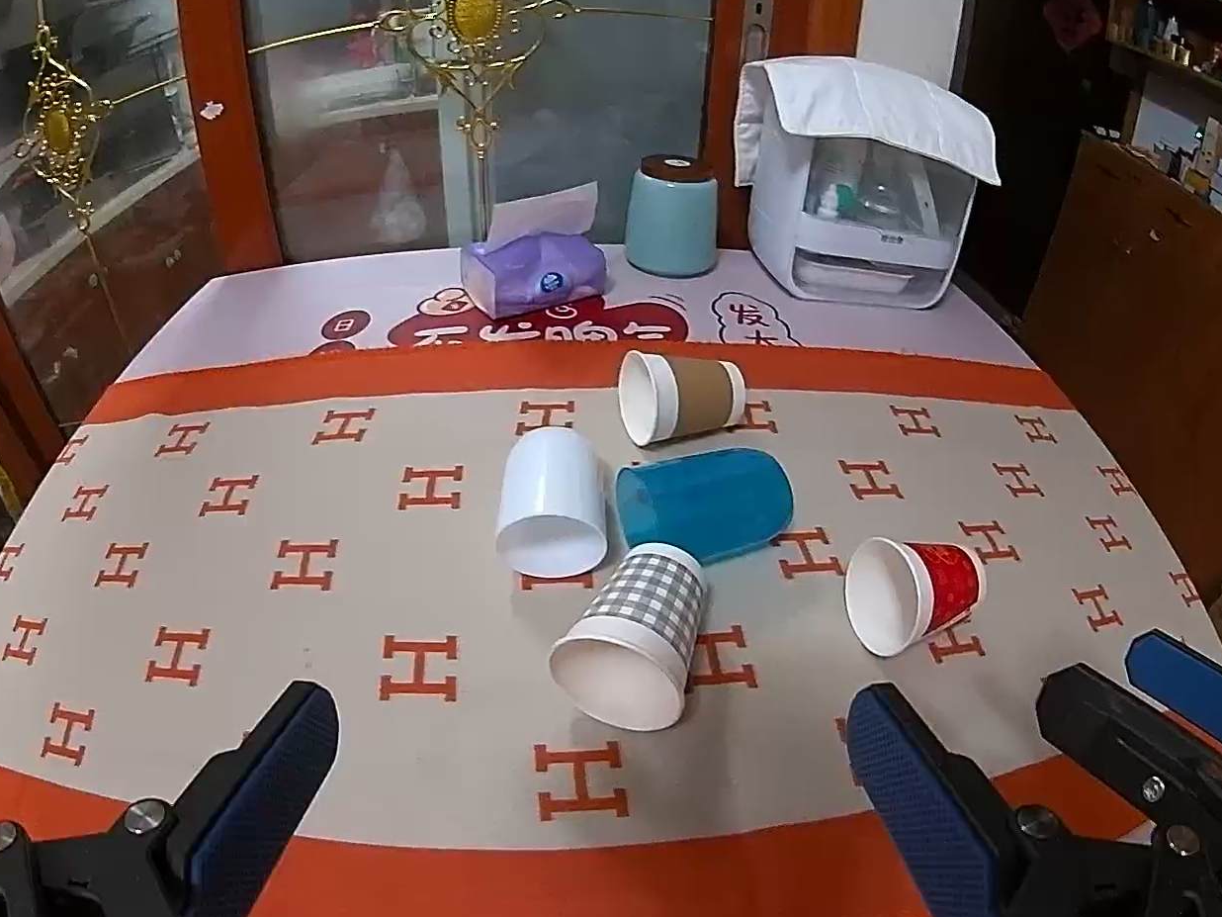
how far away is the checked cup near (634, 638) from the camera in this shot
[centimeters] 27.6
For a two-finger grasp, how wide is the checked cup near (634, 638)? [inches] 2.4
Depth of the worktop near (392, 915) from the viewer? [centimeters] 23.8
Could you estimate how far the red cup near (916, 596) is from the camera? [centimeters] 30.9
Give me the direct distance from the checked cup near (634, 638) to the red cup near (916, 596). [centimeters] 16.9
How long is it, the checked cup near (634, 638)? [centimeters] 10.3
